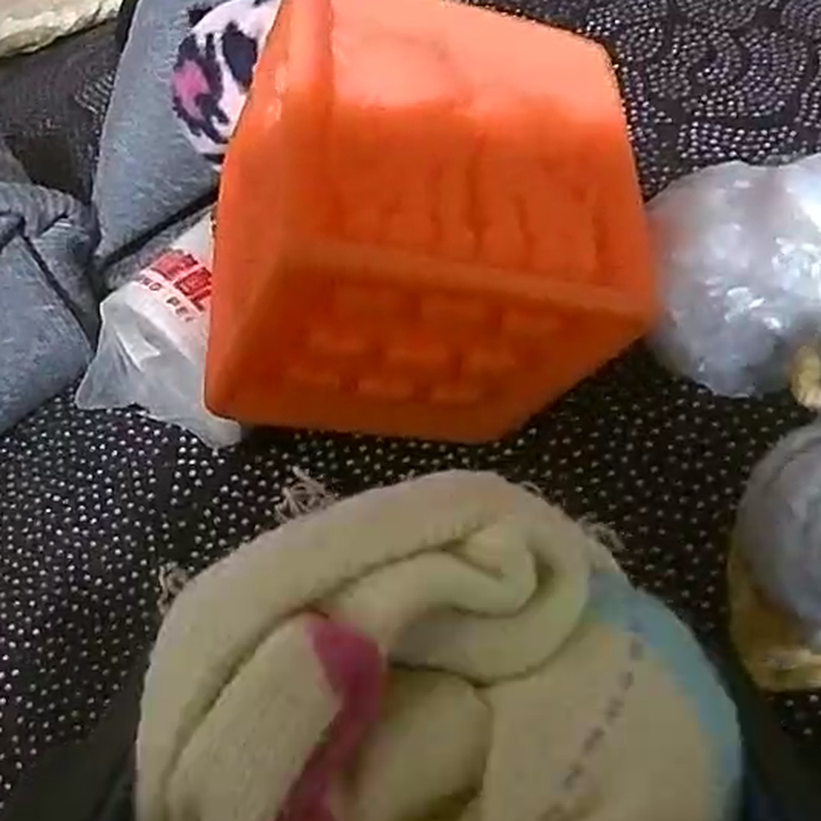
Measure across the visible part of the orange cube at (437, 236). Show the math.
Physical size ≈ 7.0 cm
Opposite edges: (422, 439), (455, 1)
Size in the image = √((455 − 422)² + (439 − 1)²) = 439 px
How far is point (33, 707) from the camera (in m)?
0.151
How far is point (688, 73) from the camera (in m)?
0.231
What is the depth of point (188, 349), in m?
0.156
